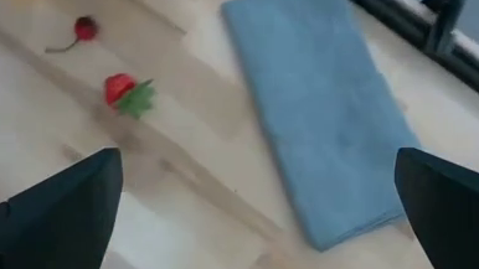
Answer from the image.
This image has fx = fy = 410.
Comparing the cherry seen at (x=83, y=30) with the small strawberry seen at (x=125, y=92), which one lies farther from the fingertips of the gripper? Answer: The cherry
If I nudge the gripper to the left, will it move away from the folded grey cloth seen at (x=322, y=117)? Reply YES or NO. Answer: YES
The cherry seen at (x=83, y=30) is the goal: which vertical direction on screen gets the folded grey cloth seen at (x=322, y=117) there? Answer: Up
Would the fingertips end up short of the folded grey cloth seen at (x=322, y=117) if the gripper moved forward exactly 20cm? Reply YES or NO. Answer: YES
